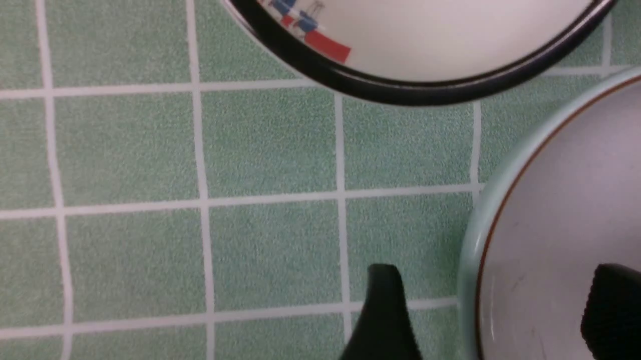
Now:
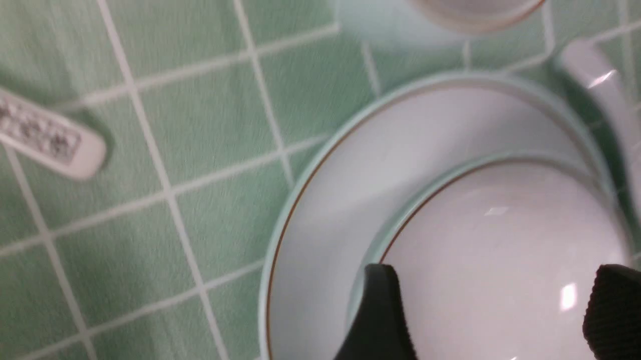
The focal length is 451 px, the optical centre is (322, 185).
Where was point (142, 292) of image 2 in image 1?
out of view
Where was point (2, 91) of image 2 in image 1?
out of view
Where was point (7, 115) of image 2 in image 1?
out of view
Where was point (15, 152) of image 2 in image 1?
out of view
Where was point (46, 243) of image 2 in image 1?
out of view
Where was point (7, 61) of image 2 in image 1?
out of view
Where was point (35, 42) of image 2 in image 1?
out of view
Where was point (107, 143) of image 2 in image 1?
out of view
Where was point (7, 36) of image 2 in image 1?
out of view
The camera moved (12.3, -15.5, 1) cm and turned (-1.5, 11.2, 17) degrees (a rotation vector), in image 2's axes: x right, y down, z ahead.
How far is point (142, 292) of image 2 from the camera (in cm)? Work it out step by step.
In image 1: out of view, so can't triangulate
Depth by eye: about 16.3 cm
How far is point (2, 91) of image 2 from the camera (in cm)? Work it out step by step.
In image 1: out of view, so can't triangulate
Depth by eye: about 13.3 cm
